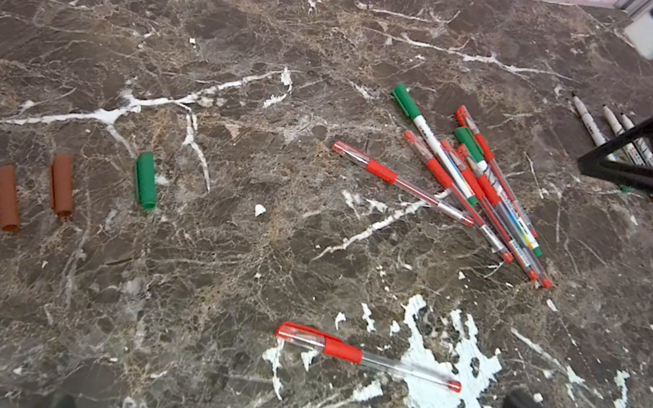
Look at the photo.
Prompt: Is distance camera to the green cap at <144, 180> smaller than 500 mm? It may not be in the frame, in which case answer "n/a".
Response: Yep.

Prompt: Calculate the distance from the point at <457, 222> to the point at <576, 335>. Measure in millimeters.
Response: 140

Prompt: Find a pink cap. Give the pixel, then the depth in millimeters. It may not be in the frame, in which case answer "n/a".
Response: n/a

